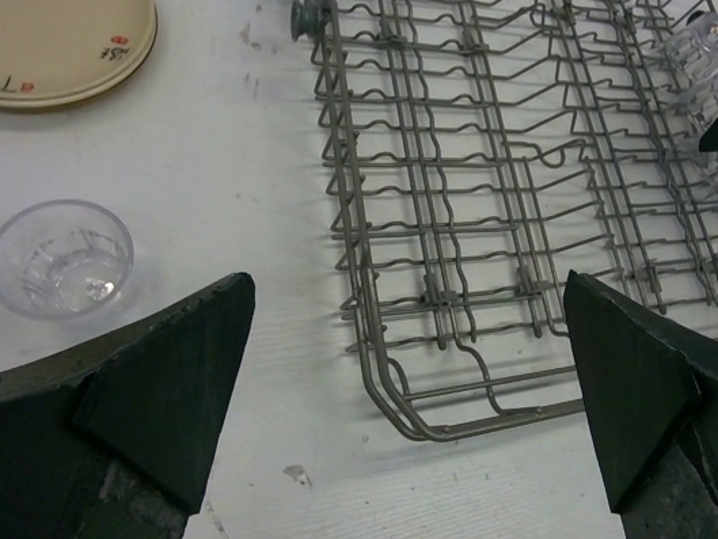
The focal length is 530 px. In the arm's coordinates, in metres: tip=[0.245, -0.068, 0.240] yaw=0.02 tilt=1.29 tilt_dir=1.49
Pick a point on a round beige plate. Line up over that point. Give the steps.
Round beige plate: at (73, 11)
Where the gripper would land: (299, 396)
Error right in the picture ~ -0.183 m
Error up in the picture ~ 0.244 m
Picture right, in the arm's axes = (cos(yaw), sin(yaw)) = (cos(0.02), sin(0.02)) = (1.000, 0.020)
Picture up, in the arm's axes = (-sin(yaw), cos(yaw)) = (-0.020, 1.000)
Move = error right * picture right + error up * picture up = -0.183 * (1.000, 0.020) + 0.244 * (-0.020, 1.000) = (-0.188, 0.240) m
Goal = tip + move = (0.245, -0.068) + (-0.188, 0.240) = (0.057, 0.172) m
Distance to move = sqrt((-0.188)**2 + 0.240**2) = 0.305 m
Lined up before the move (within 0.02 m)? 0.305 >= 0.02, so no
